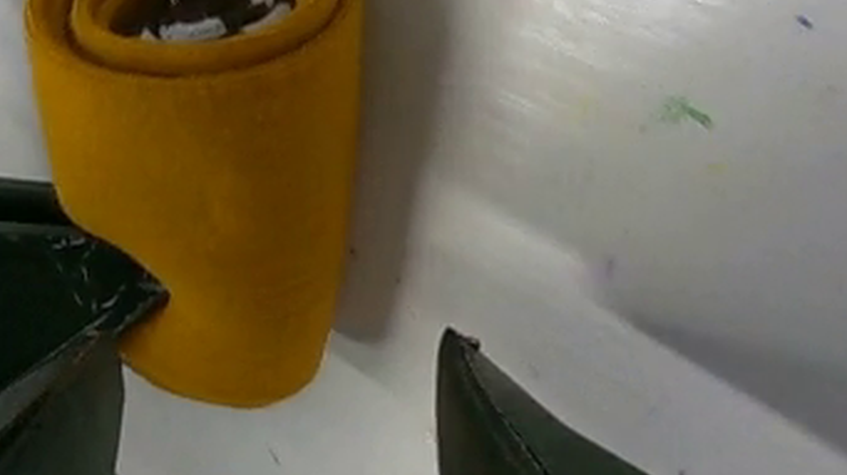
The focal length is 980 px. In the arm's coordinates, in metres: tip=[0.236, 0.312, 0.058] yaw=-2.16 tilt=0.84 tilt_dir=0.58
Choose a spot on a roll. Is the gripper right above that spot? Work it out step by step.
Roll: pixel (194, 6)
Where the gripper would land: (465, 243)
Error right in the image ≈ -0.040 m
Error up in the image ≈ 0.040 m
Image right, in the arm's axes = (cos(yaw), sin(yaw)) = (cos(-2.16), sin(-2.16)) = (-0.556, -0.831)
Image up, in the arm's axes = (-sin(yaw), cos(yaw)) = (0.831, -0.556)
Move = error right * image right + error up * image up = -0.040 * (-0.556, -0.831) + 0.040 * (0.831, -0.556) = (0.055, 0.011) m
Goal = tip + move = (0.236, 0.312) + (0.055, 0.011) = (0.291, 0.323) m
Length of the move = sqrt(0.055^2 + 0.011^2) = 0.056 m
Lined up (within 0.02 m)? 0.056 >= 0.02, so no
